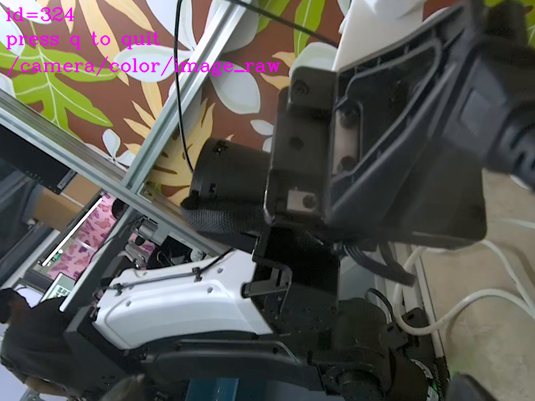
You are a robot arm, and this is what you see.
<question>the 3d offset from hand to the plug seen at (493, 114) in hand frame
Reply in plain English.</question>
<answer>Roughly 4.4 centimeters to the right, 6.9 centimeters up and 1.5 centimeters forward.</answer>
